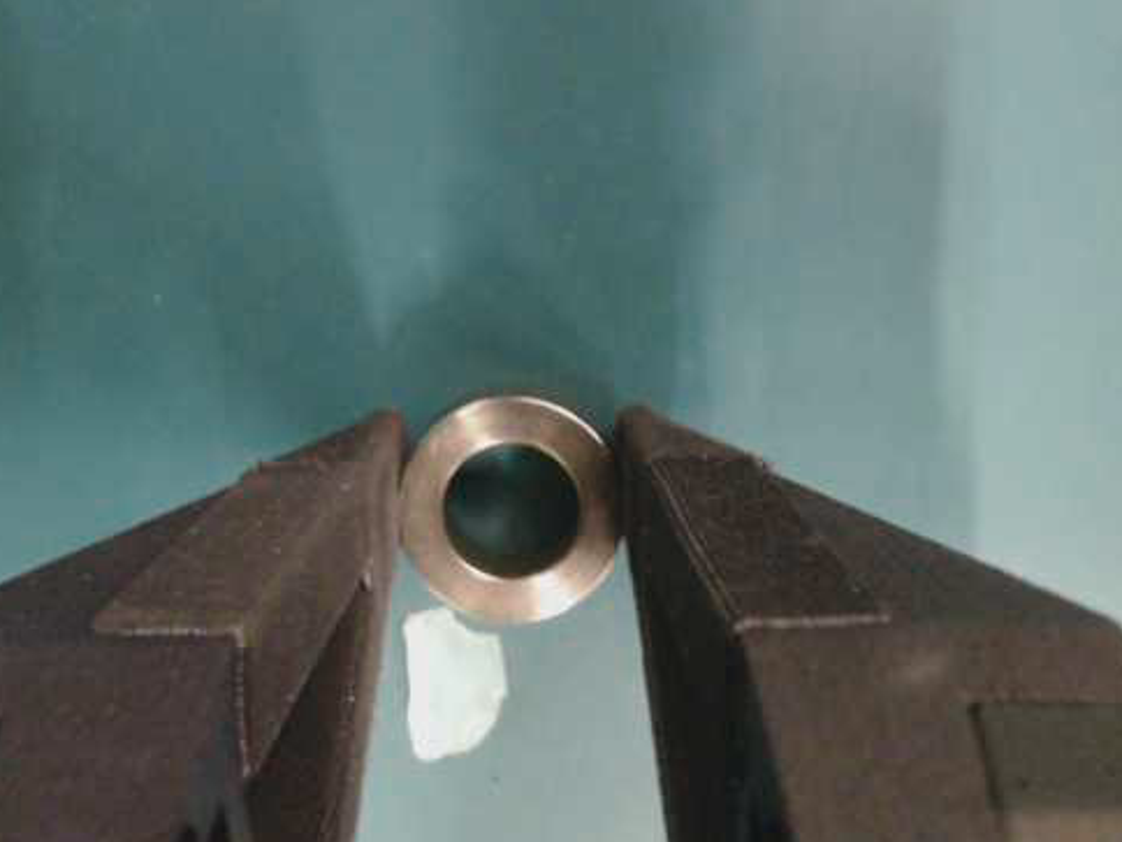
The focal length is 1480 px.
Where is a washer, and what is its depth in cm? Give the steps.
Pixel: (511, 509)
Opposite edges: (510, 397), (510, 622)
Size in the image = 622 − 397 = 225 px
Real size ≈ 2.3 cm
Distance = focal length × real size / size in the image = 1480 × 2.3 / 225 = 15.1 cm
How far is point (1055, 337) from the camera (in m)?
0.15
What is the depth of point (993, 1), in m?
0.14
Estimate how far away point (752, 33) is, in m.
0.14
